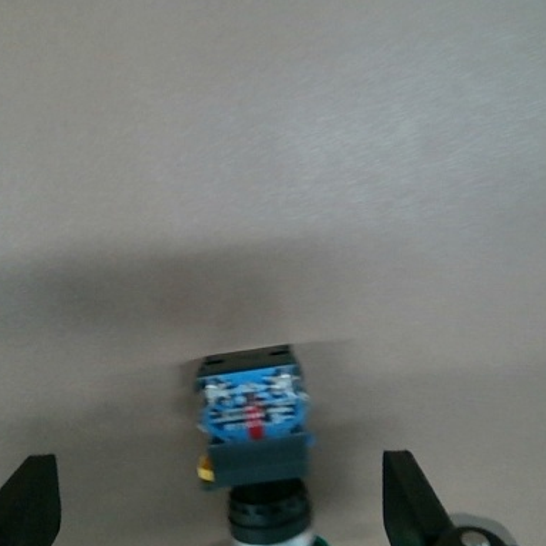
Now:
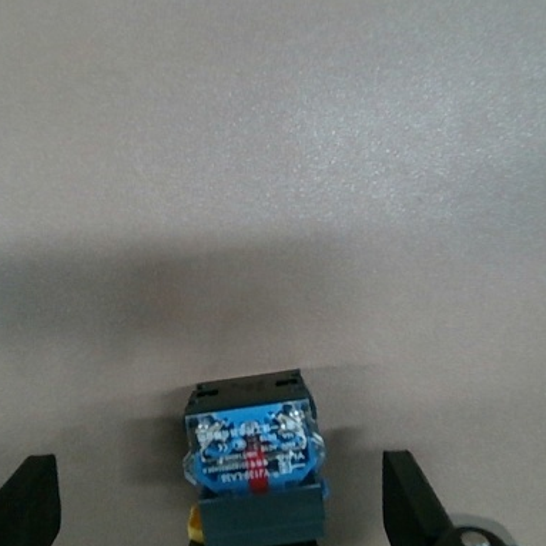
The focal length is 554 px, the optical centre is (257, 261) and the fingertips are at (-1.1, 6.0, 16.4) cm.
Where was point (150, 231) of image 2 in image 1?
[167, 231]
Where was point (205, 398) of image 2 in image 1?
[213, 365]
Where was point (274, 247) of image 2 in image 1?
[268, 244]
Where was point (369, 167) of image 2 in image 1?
[349, 177]
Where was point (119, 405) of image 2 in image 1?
[141, 372]
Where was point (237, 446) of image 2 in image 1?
[238, 402]
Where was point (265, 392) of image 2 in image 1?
[261, 360]
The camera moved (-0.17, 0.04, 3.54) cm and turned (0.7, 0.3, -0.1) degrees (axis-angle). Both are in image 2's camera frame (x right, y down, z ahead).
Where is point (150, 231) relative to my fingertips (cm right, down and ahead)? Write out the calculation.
Match in image 1: (167, 231)
Lens distortion: small
Corrected for the turn = (167, 231) rotated by (-0.7, -0.3, 0.1) degrees = (164, 238)
Disparity in x = 164 - 150 = 14 px
Pixels from centre = 164 - 257 = -93 px
Depth = (focal length * move right - pixels from centre * move ahead) / disparity = (554 * (-0.17) - (-93) * 3.54) / 14 = (-94.18 - (-329.22)) / 14 = 235.04 / 14 = 16.8 cm
Right of the camera = (x - centre x) * depth / focal length = (150 - 257) * 16.8 / 554 = -3.2 cm
Down from the camera = (y - centre y) * depth / focal length = (231 - 261) * 16.8 / 554 = -0.9 cm
From the fingertips = (right, down, depth) - fingertips = (-3.2, -0.9, 16.8) - (-1.1, 6.0, 16.4) = (-2.1, -6.9, 0.4) cm
Between the fingers? no
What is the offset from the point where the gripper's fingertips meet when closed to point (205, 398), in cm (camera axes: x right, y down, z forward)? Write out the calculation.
Match in image 1: (213, 365)
Lens distortion: small
Corrected for the turn = (213, 365) rotated by (-0.7, -0.3, 0.1) degrees = (210, 372)
Disparity in y = 372 - 398 = -26 px
Pixels from centre = 372 - 261 = 111 px
Depth = (focal length * move down - pixels from centre * move ahead) / disparity = (554 * 0.04 - 111 * 3.54) / (-26) = (22.16 - 392.94) / (-26) = -370.78 / (-26) = 14.3 cm
Right of the camera = (x - centre x) * depth / focal length = (205 - 257) * 14.3 / 554 = -1.3 cm
Down from the camera = (y - centre y) * depth / focal length = (398 - 261) * 14.3 / 554 = 3.5 cm
From the fingertips = (right, down, depth) - fingertips = (-1.3, 3.5, 14.3) - (-1.1, 6.0, 16.4) = (-0.2, -2.5, -2.1) cm
Between the fingers? no
